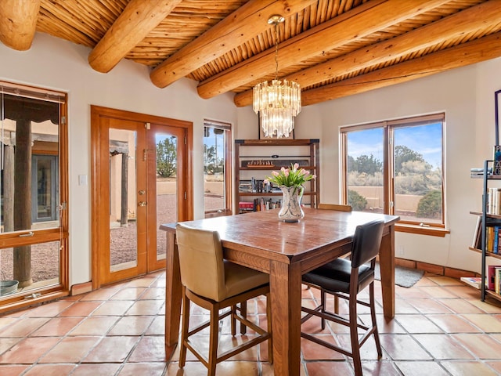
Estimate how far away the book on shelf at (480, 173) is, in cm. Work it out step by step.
Edges: (470, 173), (492, 172)
Real span ≈ 23.2 cm
Apparent span = √((492 - 470)² + (173 - 172)²) = 22 px
Focal length ≈ 270 px
Distance = focal length × real span / apparent span = 270 × 23.2 / 22 = 284.7 cm
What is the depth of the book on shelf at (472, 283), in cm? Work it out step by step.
Edges: (460, 280), (481, 281)
Real span ≈ 23.7 cm
Apparent span = √((481 - 460)² + (281 - 280)²) = 21 px
Distance = focal length × real span / apparent span = 270 × 23.7 / 21 = 304.7 cm
